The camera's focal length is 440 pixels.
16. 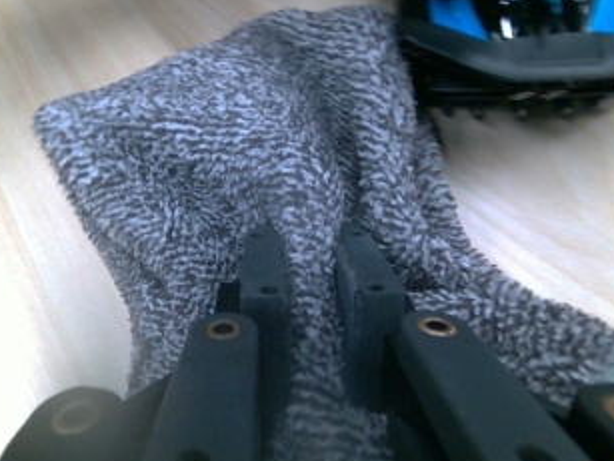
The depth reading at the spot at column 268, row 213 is 97 mm.
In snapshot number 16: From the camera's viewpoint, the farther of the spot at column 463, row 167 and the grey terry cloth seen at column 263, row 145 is the spot at column 463, row 167.
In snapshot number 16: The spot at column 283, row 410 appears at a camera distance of 77 mm.
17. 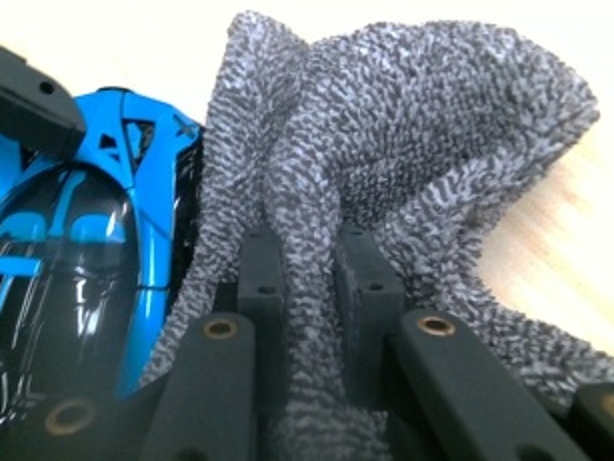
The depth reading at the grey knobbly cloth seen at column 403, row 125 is 87 mm.
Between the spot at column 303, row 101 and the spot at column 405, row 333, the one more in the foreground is the spot at column 405, row 333.
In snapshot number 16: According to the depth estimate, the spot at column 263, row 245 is 88 mm from the camera.
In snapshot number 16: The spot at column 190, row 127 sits 106 mm from the camera.
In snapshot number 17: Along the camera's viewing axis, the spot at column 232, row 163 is 91 mm out.
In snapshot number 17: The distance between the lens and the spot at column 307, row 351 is 73 mm.
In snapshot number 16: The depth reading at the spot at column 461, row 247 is 96 mm.
